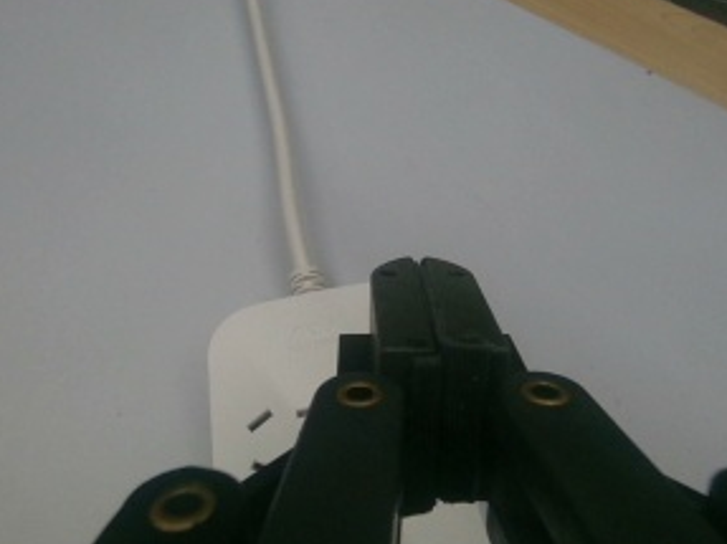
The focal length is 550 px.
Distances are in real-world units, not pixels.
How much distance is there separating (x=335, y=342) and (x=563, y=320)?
9.0 centimetres

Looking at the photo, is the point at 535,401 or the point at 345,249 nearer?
the point at 535,401

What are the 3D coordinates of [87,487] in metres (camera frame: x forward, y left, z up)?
(0.177, 0.089, -0.070)

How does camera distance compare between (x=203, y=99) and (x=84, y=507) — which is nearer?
(x=84, y=507)

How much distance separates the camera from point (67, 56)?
30.5 cm

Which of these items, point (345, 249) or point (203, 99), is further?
point (203, 99)

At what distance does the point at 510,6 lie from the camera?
31.5 centimetres

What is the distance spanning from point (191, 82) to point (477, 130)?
0.151 metres

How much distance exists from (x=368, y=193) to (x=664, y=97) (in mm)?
157

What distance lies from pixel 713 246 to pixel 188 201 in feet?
0.720

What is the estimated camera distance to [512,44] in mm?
295

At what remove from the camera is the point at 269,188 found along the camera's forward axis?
24.6cm

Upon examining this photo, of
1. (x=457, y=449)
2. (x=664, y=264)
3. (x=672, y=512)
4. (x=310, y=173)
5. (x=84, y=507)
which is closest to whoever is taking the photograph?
(x=672, y=512)

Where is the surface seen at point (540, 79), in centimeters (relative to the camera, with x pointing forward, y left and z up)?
(27.9, -9.0, 9.8)

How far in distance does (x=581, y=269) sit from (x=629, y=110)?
100 millimetres

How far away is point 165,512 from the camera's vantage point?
57mm

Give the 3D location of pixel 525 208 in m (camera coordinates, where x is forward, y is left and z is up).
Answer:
(0.234, -0.069, 0.027)

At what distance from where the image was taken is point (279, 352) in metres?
0.166

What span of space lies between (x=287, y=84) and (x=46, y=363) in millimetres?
173

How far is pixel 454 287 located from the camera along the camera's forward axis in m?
0.089

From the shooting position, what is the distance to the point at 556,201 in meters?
0.236

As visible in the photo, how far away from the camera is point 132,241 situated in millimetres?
231

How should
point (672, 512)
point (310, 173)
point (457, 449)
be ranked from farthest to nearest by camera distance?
point (310, 173), point (457, 449), point (672, 512)
